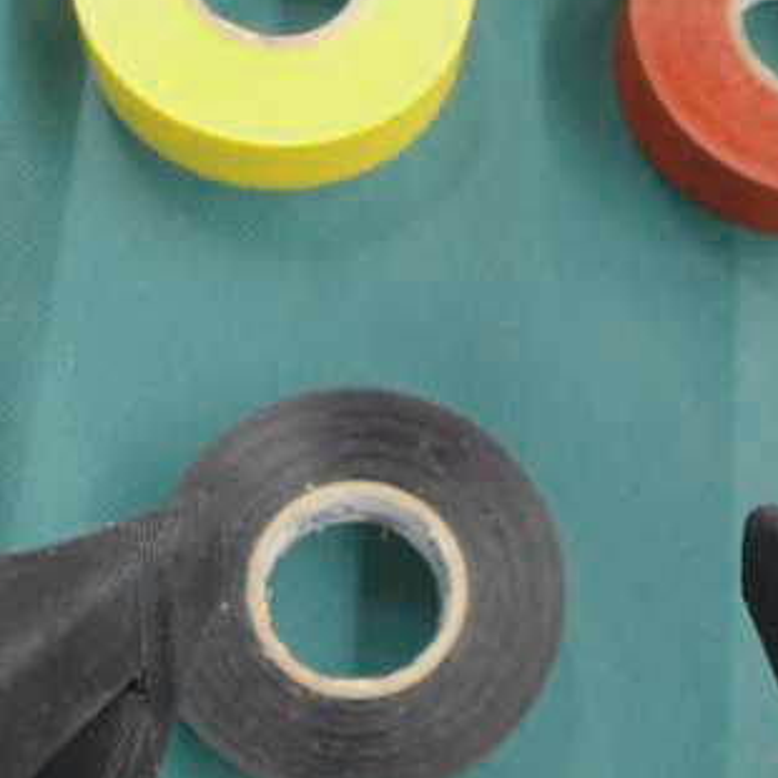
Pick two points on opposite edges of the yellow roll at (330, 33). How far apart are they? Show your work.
Real size ≈ 6.8 cm
Edges: (84, 33), (465, 33)
Apparent size = 465 - 84 = 381 px
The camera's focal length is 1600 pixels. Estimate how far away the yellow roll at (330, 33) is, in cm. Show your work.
Distance from the camera = focal length · real size / apparent size = 1600 · 6.8 / 381 = 28.6 cm
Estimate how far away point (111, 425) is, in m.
0.28
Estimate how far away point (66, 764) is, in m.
0.14
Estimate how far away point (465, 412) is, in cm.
29.0
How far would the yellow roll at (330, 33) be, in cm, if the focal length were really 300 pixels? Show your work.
Distance from the camera = focal length · real size / apparent size = 300 · 6.8 / 381 = 5.4 cm
